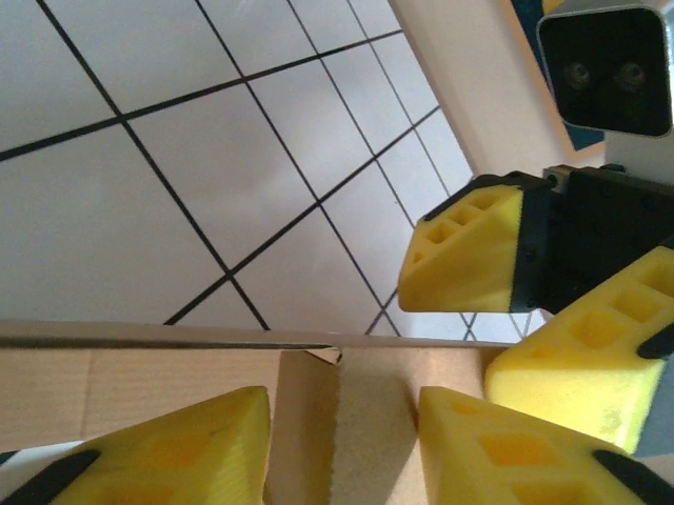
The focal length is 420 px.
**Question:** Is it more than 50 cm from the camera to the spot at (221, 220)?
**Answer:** no

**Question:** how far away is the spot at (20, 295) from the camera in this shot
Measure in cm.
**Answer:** 16.7 cm

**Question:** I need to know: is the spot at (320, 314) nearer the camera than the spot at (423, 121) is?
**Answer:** yes

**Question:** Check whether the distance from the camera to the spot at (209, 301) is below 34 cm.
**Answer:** yes

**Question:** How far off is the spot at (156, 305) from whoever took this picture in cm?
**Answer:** 20.6 cm

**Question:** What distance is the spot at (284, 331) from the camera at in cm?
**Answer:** 25.5 cm

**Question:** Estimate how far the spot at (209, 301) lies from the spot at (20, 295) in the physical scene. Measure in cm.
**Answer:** 8.4 cm

